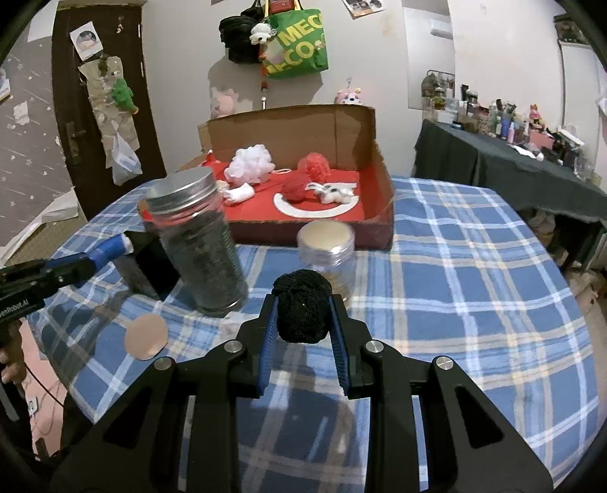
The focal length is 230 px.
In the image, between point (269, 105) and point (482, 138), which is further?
point (269, 105)

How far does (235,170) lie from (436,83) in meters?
1.263

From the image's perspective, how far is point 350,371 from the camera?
0.226ft

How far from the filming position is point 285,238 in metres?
0.268

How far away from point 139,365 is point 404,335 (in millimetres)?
239

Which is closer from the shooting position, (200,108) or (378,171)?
(378,171)

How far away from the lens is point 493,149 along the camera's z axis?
1.915 feet

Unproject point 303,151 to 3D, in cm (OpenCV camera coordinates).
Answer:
(0.4, -18.6, 45.8)

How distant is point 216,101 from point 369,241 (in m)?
1.404

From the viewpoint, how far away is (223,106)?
1.165 metres

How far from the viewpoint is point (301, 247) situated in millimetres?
164

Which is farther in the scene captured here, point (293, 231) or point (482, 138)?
point (482, 138)

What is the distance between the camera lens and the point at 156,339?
175mm

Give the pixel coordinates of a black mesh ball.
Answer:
[302, 309]

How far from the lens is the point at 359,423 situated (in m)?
0.119

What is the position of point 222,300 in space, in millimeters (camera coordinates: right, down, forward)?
(-70, 52, 194)

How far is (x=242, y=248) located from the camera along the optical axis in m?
0.274

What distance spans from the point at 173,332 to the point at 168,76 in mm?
1758
